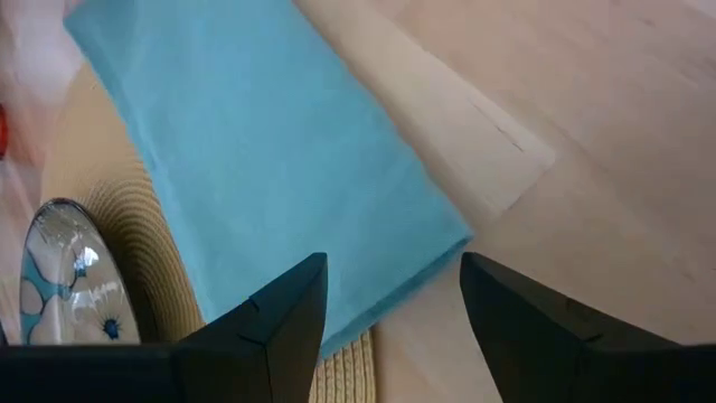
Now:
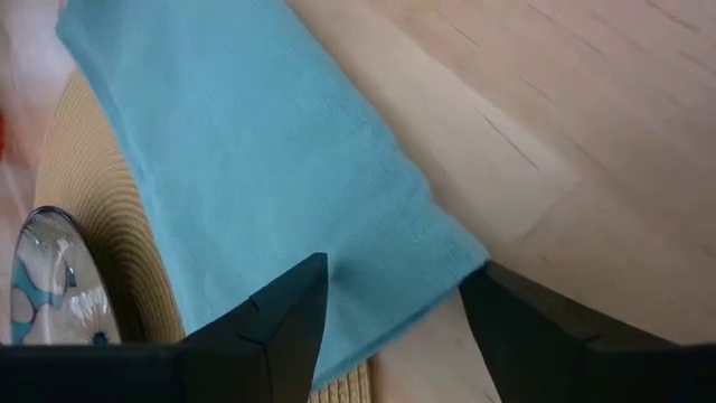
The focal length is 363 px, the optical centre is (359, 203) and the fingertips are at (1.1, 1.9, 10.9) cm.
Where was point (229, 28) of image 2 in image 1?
[238, 26]
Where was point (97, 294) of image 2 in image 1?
[111, 282]
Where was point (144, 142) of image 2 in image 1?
[156, 134]
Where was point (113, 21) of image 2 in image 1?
[123, 19]
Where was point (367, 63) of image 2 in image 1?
[368, 58]
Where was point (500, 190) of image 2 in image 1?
[487, 170]
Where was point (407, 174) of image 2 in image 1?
[405, 157]
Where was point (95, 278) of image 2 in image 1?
[109, 267]
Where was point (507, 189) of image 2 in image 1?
[493, 169]
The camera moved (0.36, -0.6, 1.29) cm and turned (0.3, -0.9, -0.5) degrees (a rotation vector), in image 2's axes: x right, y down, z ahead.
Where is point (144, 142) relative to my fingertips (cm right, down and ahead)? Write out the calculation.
In image 1: (156, 134)
Lens distortion: small
With the camera's turn undone = (156, 134) rotated by (-0.3, 0.9, 0.5) degrees = (164, 135)
Parallax in x = 164 - 144 = 20 px
Pixels from centre = 164 - 359 = -195 px
Depth = (focal length × move right - pixels from centre × move ahead) / parallax = (363 × 0.36 - (-195) × 1.29) / 20 = (130.68 - (-251.55)) / 20 = 382.23 / 20 = 19.1 cm
Right of the camera = (x - centre x) × depth / focal length = (144 - 359) × 19.1 / 363 = -11.3 cm
Down from the camera = (y - centre y) × depth / focal length = (142 - 203) × 19.1 / 363 = -3.2 cm
From the fingertips = (right, down, depth) - fingertips = (-11.3, -3.2, 19.1) - (1.1, 1.9, 10.9) = (-12.4, -5.1, 8.2) cm
Is that point where the fingertips would close? no
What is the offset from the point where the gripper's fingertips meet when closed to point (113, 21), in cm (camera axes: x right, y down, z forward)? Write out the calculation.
In image 1: (123, 19)
Lens distortion: small
With the camera's turn undone = (123, 19) rotated by (-0.3, 0.9, 0.5) degrees = (133, 21)
Parallax in x = 133 - 113 = 20 px
Pixels from centre = 133 - 359 = -226 px
Depth = (focal length × move right - pixels from centre × move ahead) / parallax = (363 × 0.36 - (-226) × 1.29) / 20 = (130.68 - (-291.54)) / 20 = 422.22 / 20 = 21.1 cm
Right of the camera ≈ -14.5 cm
Down from the camera ≈ -10.7 cm
From the fingertips = (right, down, depth) - fingertips = (-14.5, -10.7, 21.1) - (1.1, 1.9, 10.9) = (-15.6, -12.6, 10.2) cm
Is that point where the fingertips would close? no
